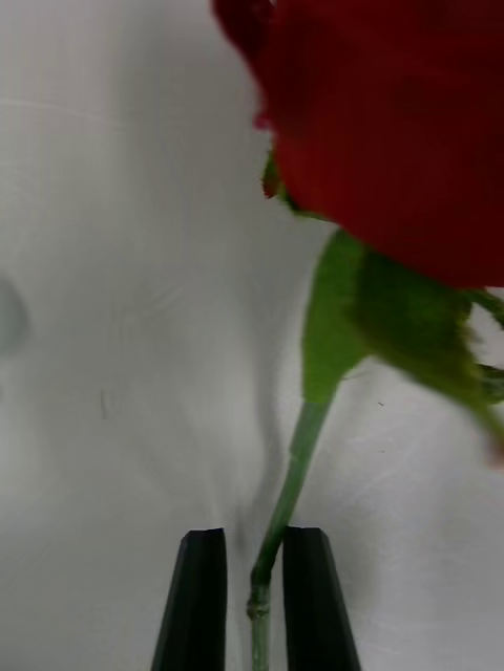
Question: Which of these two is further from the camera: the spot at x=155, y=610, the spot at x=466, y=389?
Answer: The spot at x=155, y=610.

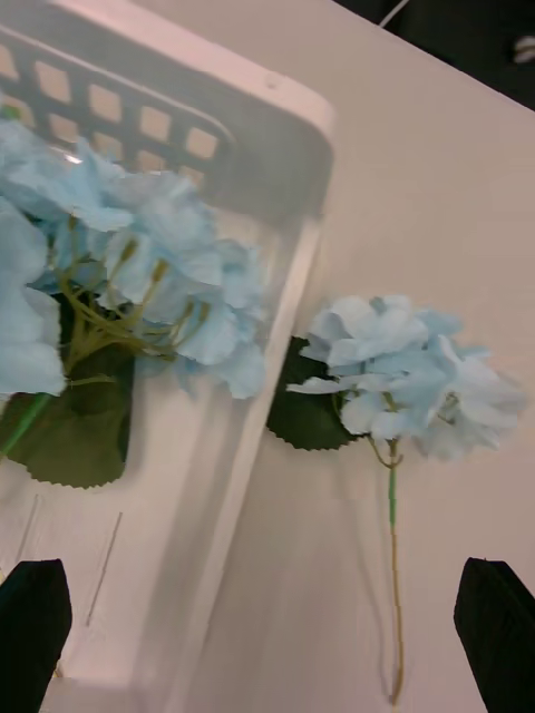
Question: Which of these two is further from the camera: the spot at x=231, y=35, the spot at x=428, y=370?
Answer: The spot at x=231, y=35.

